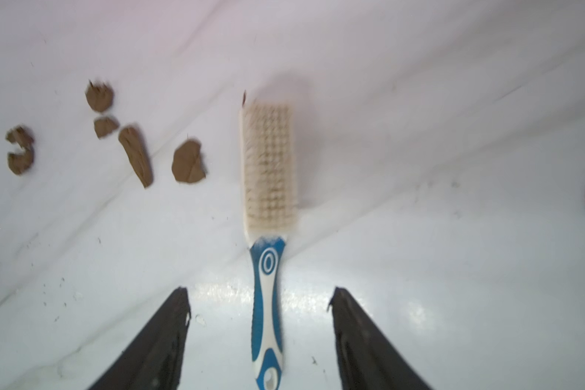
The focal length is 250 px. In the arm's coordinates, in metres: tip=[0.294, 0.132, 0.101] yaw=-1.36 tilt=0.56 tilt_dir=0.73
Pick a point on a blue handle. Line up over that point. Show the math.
Blue handle: pixel (267, 249)
Going straight down, the gripper lands at: (296, 241)
Gap right in the picture ≈ -0.019 m
Gap up in the picture ≈ -0.005 m
Picture right, in the arm's axes = (cos(yaw), sin(yaw)) = (cos(-1.36), sin(-1.36)) = (0.209, -0.978)
Picture up, in the arm's axes = (-sin(yaw), cos(yaw)) = (0.978, 0.209)
Move = gap right × picture right + gap up × picture up = -0.019 × (0.209, -0.978) + (-0.005) × (0.978, 0.209) = (-0.009, 0.018) m
Goal = tip + move = (0.294, 0.132) + (-0.009, 0.018) = (0.285, 0.150) m
Length of the move = √((-0.009)² + 0.018²) = 0.02012 m
Already lined up (within 0.02 m)? 0.02012 ≥ 0.02, so no
